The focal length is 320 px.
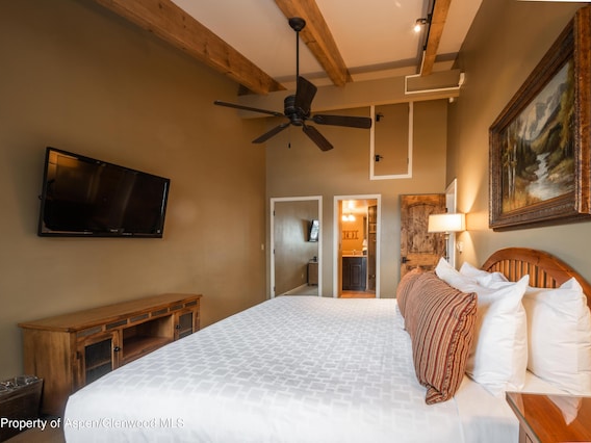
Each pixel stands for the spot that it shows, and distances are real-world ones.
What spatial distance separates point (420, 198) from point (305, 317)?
3.50 meters

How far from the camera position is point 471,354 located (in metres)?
1.38

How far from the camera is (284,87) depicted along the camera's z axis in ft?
16.4

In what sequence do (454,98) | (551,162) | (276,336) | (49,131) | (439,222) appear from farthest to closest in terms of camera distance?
(454,98) → (439,222) → (49,131) → (276,336) → (551,162)

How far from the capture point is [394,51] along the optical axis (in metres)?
3.92

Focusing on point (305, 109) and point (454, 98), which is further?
point (454, 98)

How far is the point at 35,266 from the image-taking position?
2328 millimetres

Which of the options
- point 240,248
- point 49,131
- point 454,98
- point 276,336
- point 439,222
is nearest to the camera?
point 276,336

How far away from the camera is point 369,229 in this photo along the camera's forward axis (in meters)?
6.83

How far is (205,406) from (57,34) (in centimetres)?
295

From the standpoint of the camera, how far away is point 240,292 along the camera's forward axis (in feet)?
16.5

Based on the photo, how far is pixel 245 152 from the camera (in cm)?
522

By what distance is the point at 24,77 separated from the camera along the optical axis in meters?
2.28

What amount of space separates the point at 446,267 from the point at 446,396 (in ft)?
4.38

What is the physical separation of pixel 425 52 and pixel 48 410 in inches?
187

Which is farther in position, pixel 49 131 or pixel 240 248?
pixel 240 248

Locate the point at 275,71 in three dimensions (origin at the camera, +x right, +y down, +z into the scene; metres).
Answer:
(-0.28, -2.09, 4.41)

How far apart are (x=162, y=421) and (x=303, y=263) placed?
5353mm

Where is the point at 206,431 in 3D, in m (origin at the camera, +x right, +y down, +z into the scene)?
(-0.34, 0.80, 1.21)

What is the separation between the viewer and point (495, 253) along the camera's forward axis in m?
2.23

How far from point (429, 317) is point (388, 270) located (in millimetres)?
4055

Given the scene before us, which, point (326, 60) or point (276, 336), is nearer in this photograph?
point (276, 336)

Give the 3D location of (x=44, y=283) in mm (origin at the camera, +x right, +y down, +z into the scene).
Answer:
(-1895, 467, 2373)
